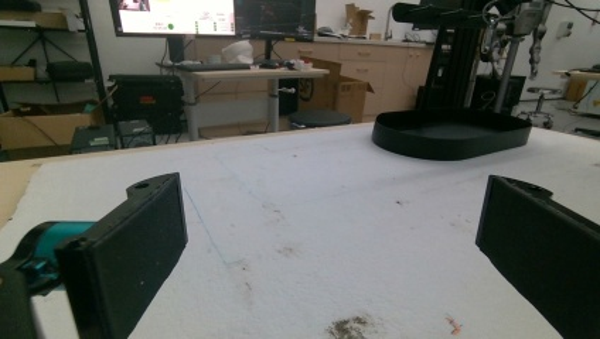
What distance separates the point at (576, 92) from the point at (388, 182)? Answer in m. Round it.
3.5 m.
What distance separates the point at (201, 247) from the point at (48, 37)? Answer in m. Round it.
2.8 m.
What distance separates the point at (379, 194) from the point at (14, 108)? Answer in m. Round it.
2.8 m.
In this picture, how far from the camera is the point at (14, 108)? Answer in m. Round it.
2.1 m.
Between the point at (576, 92) and the point at (388, 182), which is further from where the shot was taken?
The point at (576, 92).
Is the point at (48, 37) out past 3 m from the camera? True or false?
False.
Camera-to-point at (153, 45) range? Answer in m. Round it.
2.2 m.
